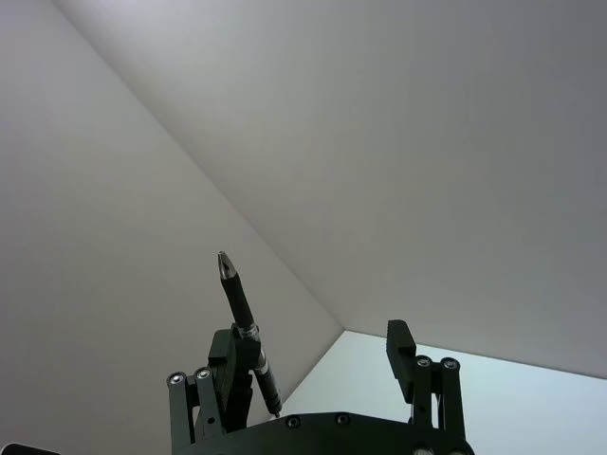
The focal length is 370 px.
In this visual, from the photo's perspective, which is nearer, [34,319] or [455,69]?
[455,69]

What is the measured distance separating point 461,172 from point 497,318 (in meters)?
0.226

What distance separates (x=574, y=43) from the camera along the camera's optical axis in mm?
225

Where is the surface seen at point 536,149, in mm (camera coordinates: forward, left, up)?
(287, -182, 61)

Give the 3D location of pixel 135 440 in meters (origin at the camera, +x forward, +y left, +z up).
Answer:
(0.743, 0.333, -0.427)

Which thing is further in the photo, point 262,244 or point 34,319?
point 262,244

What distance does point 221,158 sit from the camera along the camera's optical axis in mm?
756

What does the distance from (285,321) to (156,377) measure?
0.307m

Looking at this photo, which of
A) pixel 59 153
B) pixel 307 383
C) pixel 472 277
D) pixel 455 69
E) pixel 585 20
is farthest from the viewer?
pixel 307 383

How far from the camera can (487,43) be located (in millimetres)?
259

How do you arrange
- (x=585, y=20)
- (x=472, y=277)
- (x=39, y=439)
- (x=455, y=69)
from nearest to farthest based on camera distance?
1. (x=585, y=20)
2. (x=455, y=69)
3. (x=472, y=277)
4. (x=39, y=439)

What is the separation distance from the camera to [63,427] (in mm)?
696

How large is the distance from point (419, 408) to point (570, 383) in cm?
41.6

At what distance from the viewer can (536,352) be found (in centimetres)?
46.5

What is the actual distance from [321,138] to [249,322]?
0.298m

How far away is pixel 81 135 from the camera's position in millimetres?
789

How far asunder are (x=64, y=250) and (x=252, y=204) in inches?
15.20

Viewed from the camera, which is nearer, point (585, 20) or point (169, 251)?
point (585, 20)

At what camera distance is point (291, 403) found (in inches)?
34.56

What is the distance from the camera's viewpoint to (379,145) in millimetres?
409

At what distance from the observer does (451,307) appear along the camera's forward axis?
1.747ft

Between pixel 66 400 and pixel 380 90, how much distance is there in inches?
30.68

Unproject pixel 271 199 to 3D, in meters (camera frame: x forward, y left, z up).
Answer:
(0.719, 0.056, 0.054)
